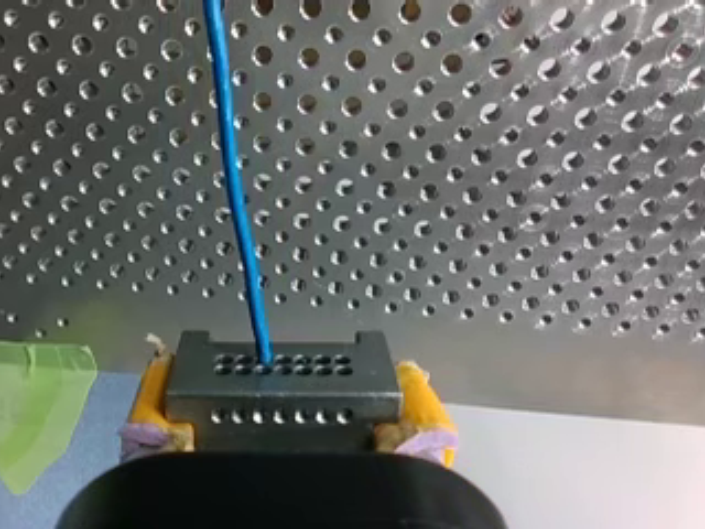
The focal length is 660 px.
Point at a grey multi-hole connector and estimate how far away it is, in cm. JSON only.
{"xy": [307, 402], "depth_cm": 12.1}
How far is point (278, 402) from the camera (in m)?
0.121
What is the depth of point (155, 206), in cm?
33.2
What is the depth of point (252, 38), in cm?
28.0
